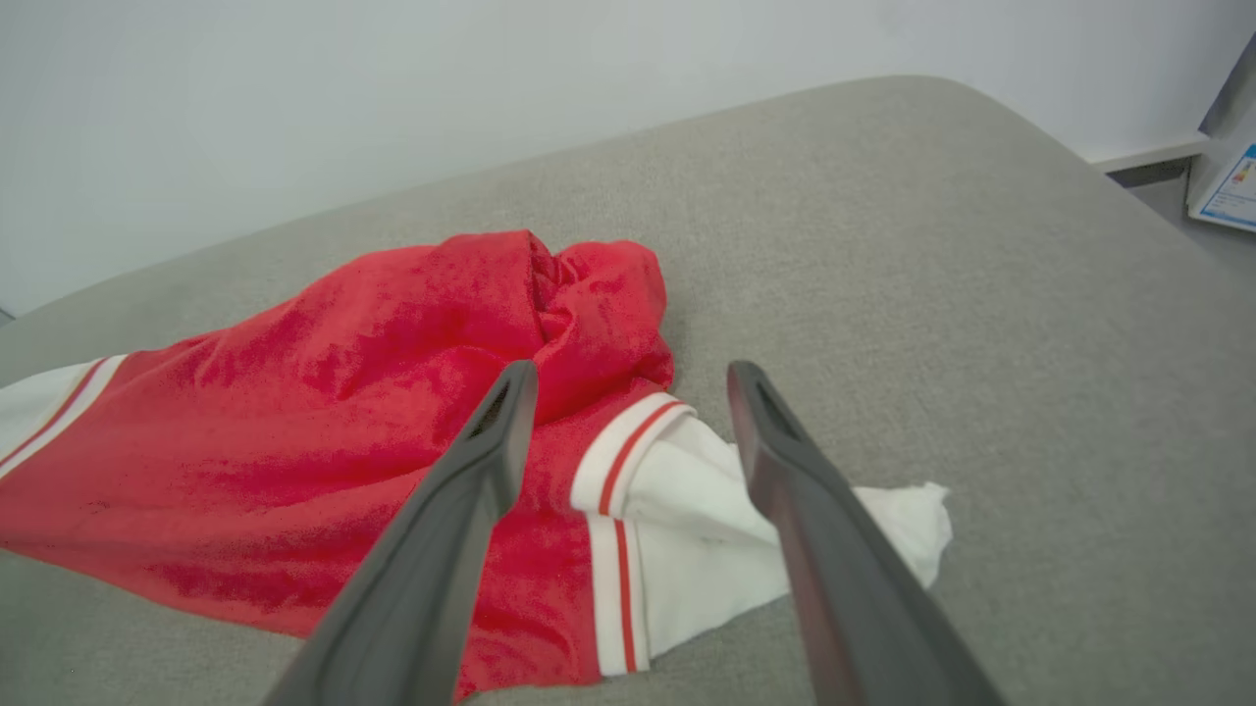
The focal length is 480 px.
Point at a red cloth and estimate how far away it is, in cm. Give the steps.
Position in the image: (216, 493)
Edge pixels: (287, 632), (378, 253)
Size in pixels = sqrt((378 - 287)^2 + (632 - 253)^2) = 390 px
Real size ≈ 17.1 cm
Depth = focal length * real size / size in pixels = 480 * 17.1 / 390 = 21.0 cm
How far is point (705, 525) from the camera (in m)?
0.173
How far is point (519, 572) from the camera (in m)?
0.189
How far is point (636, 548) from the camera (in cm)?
18.6
